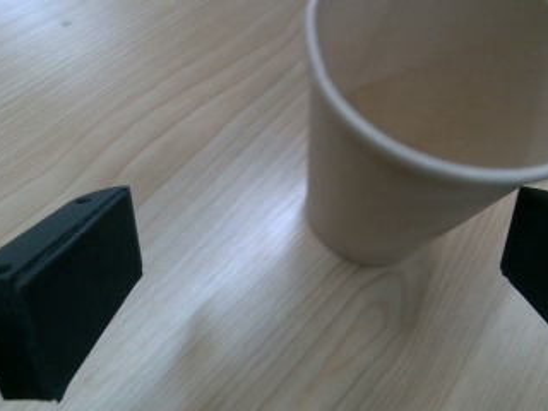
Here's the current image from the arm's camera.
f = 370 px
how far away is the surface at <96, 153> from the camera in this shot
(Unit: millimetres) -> 168 millimetres
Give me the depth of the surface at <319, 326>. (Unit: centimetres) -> 13.6 centimetres
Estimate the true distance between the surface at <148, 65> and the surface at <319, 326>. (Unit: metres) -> 0.151 metres
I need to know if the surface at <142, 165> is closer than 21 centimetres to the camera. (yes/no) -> yes
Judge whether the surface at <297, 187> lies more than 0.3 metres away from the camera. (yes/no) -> no
